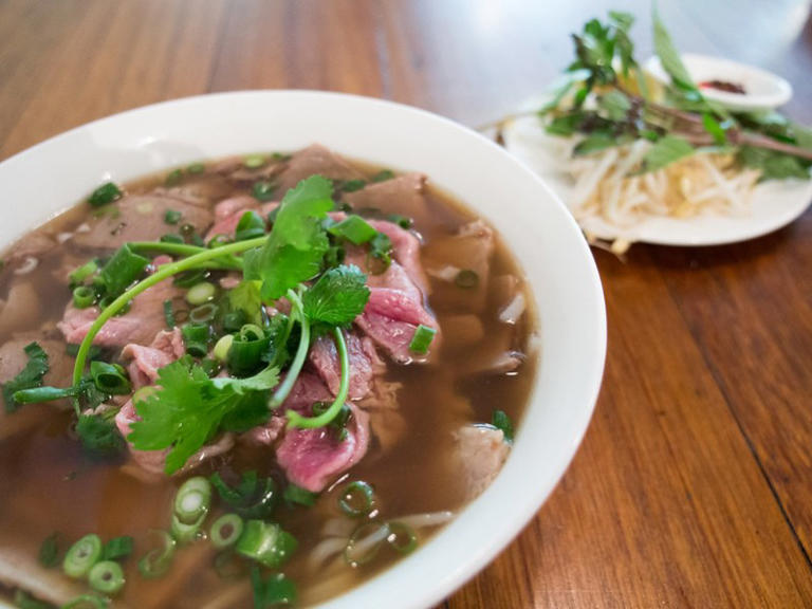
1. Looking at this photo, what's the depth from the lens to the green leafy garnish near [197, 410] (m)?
About 0.197 meters.
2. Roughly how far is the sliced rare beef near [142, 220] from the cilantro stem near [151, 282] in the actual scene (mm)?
About 72 millimeters.
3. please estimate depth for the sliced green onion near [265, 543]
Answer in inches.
About 8.0 inches.
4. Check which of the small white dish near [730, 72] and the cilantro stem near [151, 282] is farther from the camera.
The small white dish.
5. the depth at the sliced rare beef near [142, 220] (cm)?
About 29.4 centimeters.
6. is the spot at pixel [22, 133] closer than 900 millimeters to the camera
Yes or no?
Yes.
